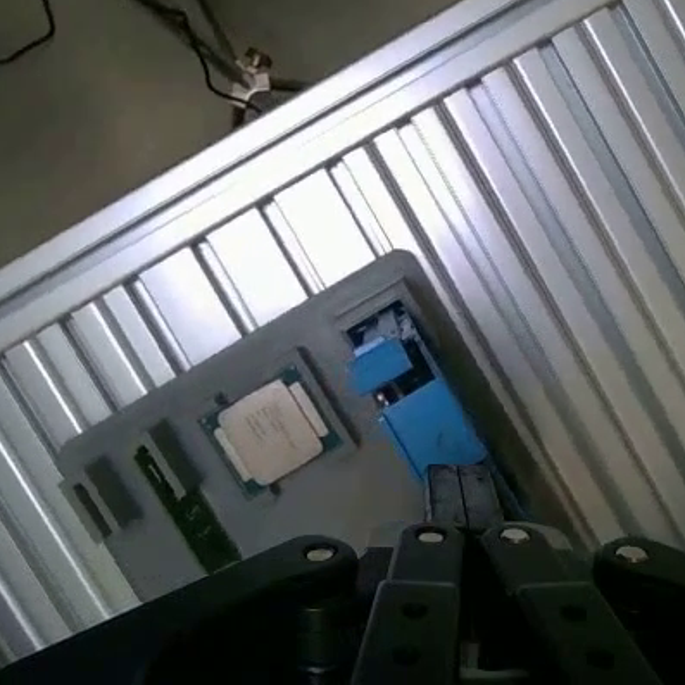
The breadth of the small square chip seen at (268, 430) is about 49mm.
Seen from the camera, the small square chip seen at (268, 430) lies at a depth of 325mm.
